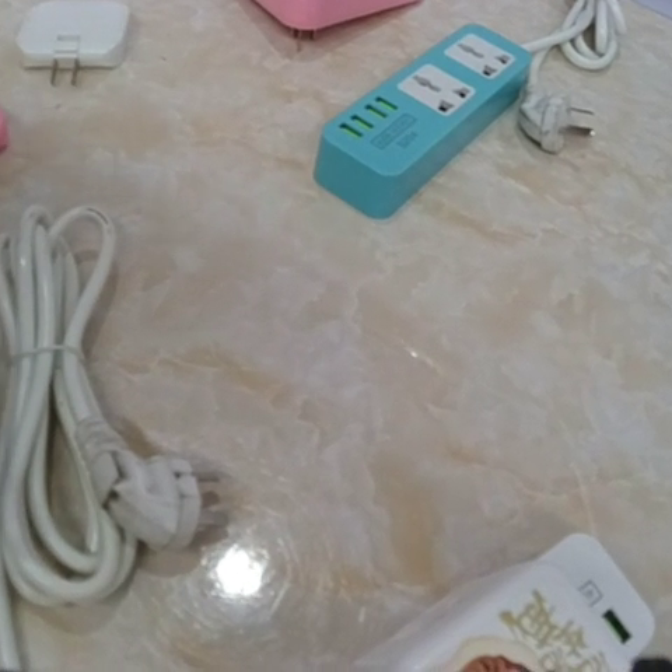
object width the teal plug (inches) ... 2
the teal plug depth (from camera) (inches) ... 14
